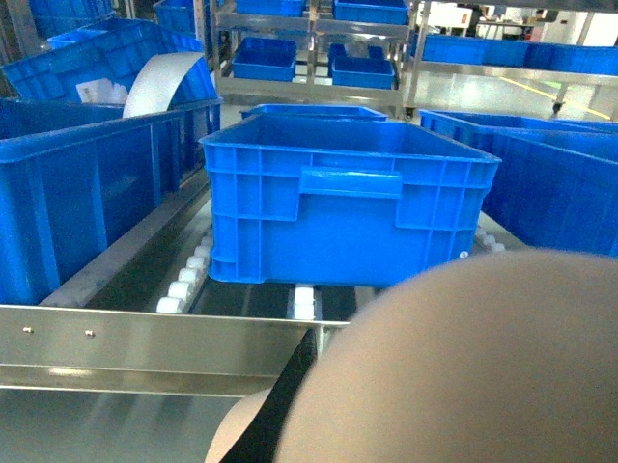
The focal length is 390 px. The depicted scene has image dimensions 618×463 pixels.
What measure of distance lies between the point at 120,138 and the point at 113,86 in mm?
402

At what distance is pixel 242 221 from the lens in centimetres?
43.7

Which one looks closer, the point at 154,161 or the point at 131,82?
the point at 154,161

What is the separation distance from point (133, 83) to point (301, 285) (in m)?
0.65

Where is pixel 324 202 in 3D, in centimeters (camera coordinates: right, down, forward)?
(0.6, -4.3, 43.1)

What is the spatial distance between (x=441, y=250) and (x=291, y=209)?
0.18 metres

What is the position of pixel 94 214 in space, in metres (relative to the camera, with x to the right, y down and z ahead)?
(-0.259, -0.030, 0.444)

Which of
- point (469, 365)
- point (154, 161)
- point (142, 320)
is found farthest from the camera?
point (154, 161)

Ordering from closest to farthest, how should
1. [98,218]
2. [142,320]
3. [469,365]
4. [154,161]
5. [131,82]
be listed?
[469,365]
[142,320]
[98,218]
[154,161]
[131,82]

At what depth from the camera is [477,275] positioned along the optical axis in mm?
70

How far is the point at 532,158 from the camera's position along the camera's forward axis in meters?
0.64

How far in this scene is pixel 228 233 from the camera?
442mm

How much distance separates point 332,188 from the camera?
40.3 centimetres

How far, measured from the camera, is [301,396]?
0.08m

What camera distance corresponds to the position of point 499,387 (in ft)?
0.17

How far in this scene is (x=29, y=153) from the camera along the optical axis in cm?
33.4

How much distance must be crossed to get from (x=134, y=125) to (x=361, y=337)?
556 mm

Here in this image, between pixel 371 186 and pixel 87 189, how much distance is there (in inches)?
12.31

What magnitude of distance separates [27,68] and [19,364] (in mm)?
645

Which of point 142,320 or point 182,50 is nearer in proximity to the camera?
point 142,320

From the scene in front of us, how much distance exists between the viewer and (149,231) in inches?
22.04

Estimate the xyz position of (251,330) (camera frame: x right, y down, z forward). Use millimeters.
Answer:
(-67, 88, 381)

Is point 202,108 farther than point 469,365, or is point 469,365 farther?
point 202,108
